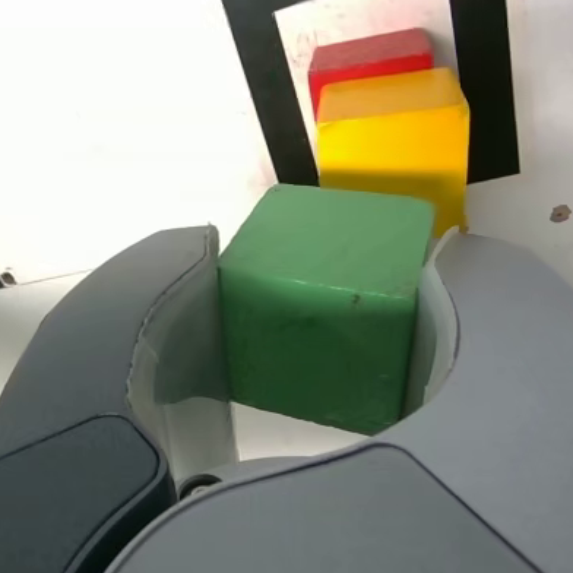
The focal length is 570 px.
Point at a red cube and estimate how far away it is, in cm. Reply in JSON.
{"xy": [396, 51], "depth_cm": 18.8}
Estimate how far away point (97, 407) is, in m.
0.078
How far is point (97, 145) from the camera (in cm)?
26.3
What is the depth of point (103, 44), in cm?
23.6
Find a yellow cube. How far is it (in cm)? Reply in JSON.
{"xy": [393, 132], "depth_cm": 15.6}
